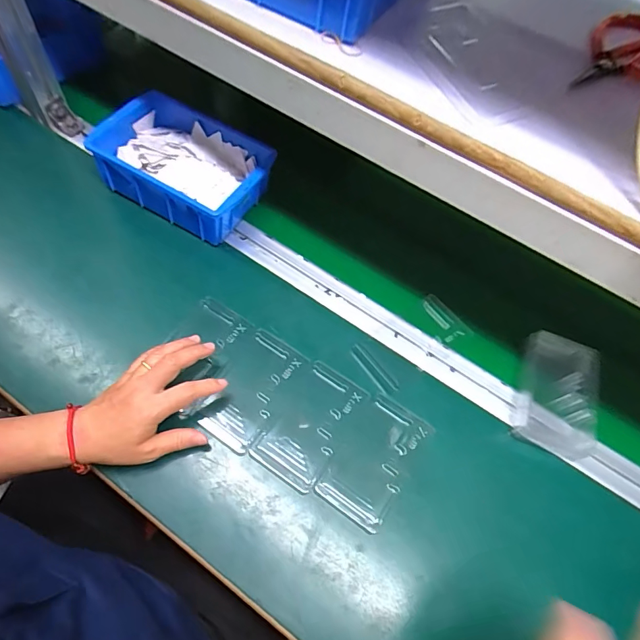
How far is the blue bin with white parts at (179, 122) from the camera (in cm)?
53.5
